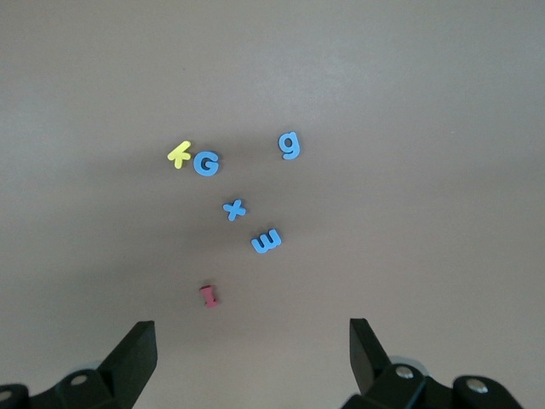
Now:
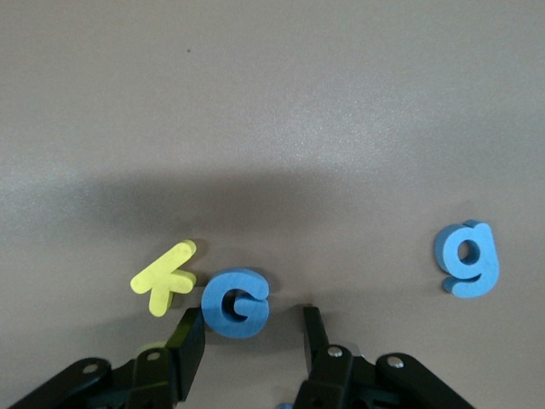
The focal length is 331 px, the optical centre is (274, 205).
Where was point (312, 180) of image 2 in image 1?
[231, 117]
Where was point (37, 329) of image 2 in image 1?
[133, 175]
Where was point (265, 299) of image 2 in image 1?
[216, 161]
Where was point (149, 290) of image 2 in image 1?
[174, 159]
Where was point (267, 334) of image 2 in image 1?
[218, 175]
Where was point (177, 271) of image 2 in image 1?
[184, 151]
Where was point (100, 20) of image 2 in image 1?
[150, 57]
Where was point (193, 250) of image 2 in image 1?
[189, 144]
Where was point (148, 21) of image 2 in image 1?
[168, 57]
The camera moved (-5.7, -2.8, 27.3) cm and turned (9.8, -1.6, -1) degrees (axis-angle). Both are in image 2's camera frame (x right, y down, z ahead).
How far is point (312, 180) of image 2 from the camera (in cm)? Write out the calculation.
Same point in image 1: (231, 117)
Lens distortion: small
Corrected for the turn = (231, 117) rotated by (-9.8, 1.6, 1) degrees = (243, 175)
Shift in x = 243 − 312 = -69 px
Pixels from centre = 243 − 274 = -31 px
Depth = (focal length × move right − pixels from centre × move ahead) ÷ shift = (331 × (-5.7) − (-31) × 27.3) ÷ (-69) = (-1886.7 − (-846.3)) ÷ (-69) = -1040.4 ÷ (-69) = 15.1 cm
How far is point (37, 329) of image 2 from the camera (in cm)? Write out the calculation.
Same point in image 1: (133, 175)
Lens distortion: small
Corrected for the turn = (133, 175) rotated by (-9.8, 1.6, 1) degrees = (144, 229)
Shift in x = 144 − 37 = 107 px
Pixels from centre = 144 − 274 = -130 px
Depth = (focal length × move right − pixels from centre × move ahead) ÷ shift = (331 × (-5.7) − (-130) × 27.3) ÷ 107 = (-1886.7 − (-3549)) ÷ 107 = 1662.3 ÷ 107 = 15.5 cm
